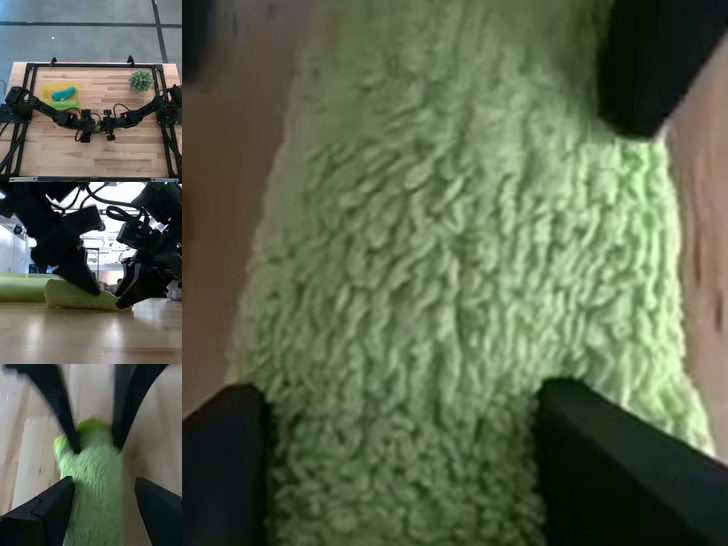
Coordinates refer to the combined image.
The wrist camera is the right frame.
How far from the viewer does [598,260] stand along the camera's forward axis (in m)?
0.108

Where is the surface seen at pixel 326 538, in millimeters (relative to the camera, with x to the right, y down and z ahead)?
(-12, 25, 94)

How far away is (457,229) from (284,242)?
0.018 metres

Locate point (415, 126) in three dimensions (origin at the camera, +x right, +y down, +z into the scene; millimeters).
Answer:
(-5, -16, 106)

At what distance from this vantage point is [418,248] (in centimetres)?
10.2

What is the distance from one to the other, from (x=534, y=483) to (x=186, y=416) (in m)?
0.035

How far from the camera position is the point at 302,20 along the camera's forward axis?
116 millimetres

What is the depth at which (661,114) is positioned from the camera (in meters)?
0.114

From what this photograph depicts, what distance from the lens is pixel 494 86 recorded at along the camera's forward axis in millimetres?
109

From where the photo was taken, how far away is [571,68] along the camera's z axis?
0.372ft

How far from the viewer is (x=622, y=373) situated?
107 millimetres

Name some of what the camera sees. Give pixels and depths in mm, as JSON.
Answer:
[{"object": "lime green rolled microfiber towel", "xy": [457, 285], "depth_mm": 102}]

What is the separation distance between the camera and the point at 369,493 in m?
0.096
